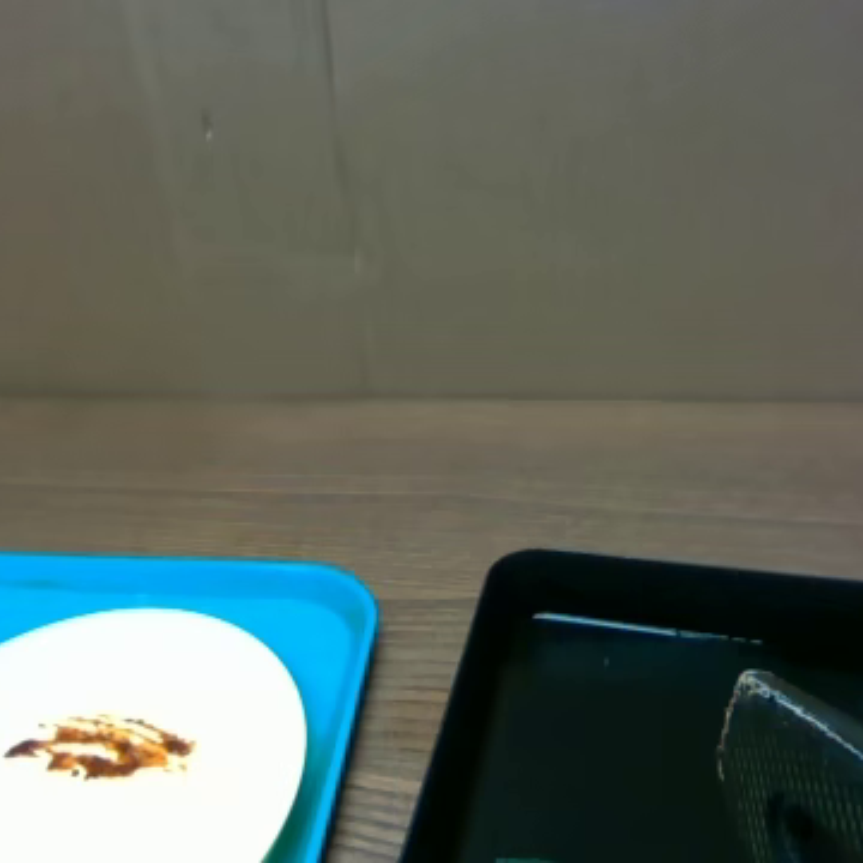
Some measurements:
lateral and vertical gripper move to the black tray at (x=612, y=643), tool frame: right: 12.0 centimetres; down: 16.6 centimetres
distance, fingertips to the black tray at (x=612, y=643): 29.4 centimetres
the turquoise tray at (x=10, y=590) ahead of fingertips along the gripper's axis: 29.8 centimetres
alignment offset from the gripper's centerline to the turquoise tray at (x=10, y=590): left: 19.8 centimetres; down: 20.2 centimetres
